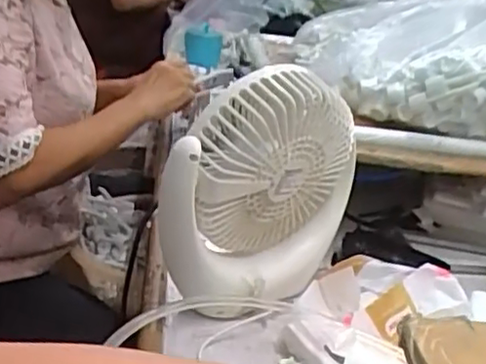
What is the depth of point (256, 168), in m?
0.532
